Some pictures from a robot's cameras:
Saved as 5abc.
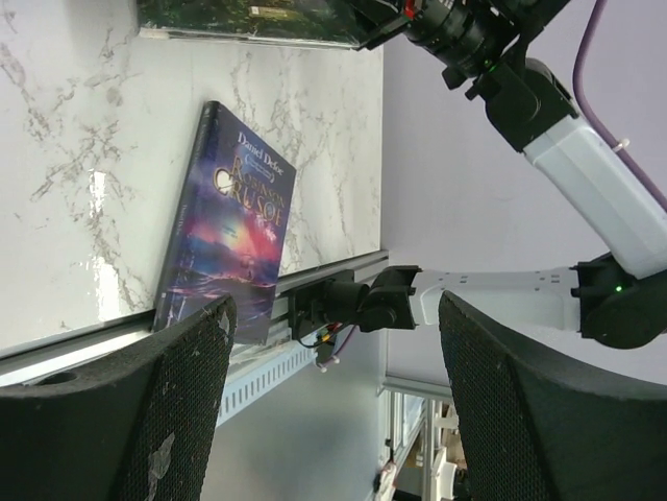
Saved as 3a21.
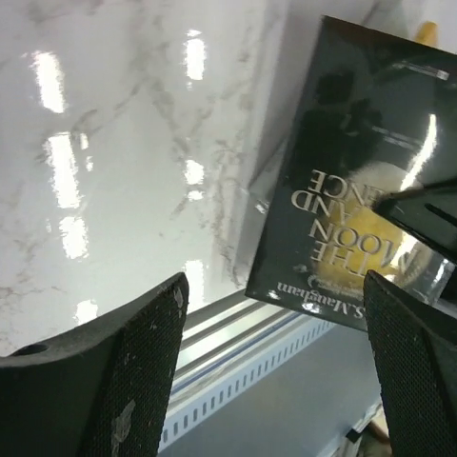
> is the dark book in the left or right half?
right
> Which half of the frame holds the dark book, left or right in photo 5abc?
left
